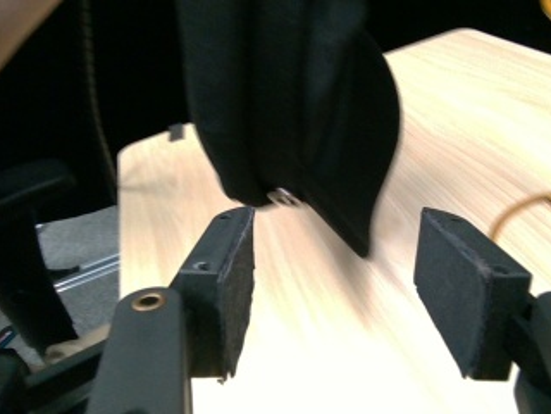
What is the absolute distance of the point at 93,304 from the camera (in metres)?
1.278

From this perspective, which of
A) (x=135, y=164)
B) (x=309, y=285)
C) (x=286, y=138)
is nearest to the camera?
(x=286, y=138)

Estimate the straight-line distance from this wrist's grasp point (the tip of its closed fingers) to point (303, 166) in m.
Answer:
0.081

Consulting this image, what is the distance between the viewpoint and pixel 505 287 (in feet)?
0.222

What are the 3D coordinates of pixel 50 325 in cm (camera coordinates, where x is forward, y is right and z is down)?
(55.9, -32.3, 17.1)

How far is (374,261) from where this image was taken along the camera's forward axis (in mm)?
309

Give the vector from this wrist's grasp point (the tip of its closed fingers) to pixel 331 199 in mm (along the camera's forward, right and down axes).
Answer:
(97, 16, -11)

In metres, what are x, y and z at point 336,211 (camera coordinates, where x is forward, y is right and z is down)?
(0.215, 0.036, 0.002)

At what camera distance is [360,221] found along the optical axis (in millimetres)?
229

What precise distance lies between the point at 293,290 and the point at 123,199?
26.0cm

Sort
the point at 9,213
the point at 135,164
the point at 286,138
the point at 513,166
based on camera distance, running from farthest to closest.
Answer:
the point at 135,164 > the point at 9,213 > the point at 513,166 > the point at 286,138

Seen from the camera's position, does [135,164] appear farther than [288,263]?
Yes

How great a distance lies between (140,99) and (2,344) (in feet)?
3.003

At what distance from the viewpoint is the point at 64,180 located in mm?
465

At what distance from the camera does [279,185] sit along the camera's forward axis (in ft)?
0.661

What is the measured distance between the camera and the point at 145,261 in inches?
14.65

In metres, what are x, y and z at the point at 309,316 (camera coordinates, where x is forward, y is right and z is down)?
(0.286, 0.026, 0.084)

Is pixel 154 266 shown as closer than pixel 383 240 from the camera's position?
No

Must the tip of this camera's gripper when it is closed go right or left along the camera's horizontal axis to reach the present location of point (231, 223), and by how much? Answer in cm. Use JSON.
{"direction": "left", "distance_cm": 2.7}

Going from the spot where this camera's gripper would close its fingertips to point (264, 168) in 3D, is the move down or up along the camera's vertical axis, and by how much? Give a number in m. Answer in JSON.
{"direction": "up", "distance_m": 0.026}

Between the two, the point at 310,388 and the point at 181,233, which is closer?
the point at 310,388

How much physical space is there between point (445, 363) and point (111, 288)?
127.9cm

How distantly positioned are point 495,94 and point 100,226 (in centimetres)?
150.2

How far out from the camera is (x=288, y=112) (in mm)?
172

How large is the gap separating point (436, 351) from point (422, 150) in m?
0.229

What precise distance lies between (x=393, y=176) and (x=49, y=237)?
161.1cm

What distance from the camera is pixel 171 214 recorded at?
41.7cm
